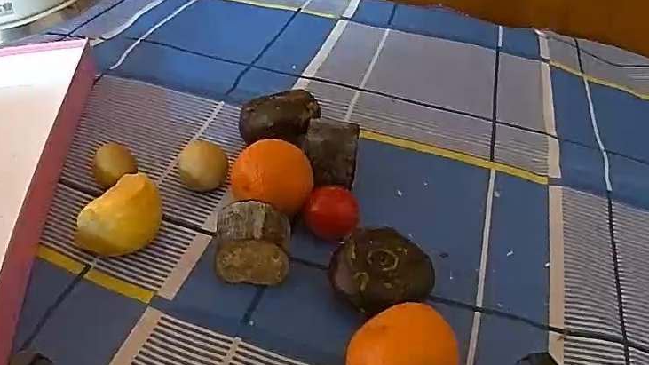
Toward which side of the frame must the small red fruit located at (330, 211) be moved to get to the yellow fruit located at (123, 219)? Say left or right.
left
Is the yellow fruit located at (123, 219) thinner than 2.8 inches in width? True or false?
True
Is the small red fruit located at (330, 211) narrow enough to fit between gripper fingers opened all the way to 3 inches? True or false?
True
